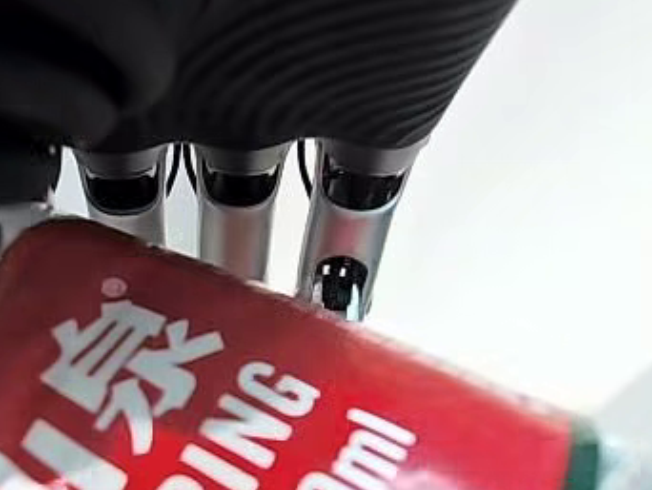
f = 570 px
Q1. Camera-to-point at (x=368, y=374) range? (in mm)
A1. 78 millimetres

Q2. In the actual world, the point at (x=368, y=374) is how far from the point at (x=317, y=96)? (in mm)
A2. 36 millimetres

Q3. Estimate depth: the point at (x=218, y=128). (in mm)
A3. 79 millimetres

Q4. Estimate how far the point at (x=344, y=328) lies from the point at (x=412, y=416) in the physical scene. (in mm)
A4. 16 millimetres

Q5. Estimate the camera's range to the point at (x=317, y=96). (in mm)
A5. 75 millimetres

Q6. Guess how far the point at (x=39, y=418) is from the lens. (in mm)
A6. 66 millimetres

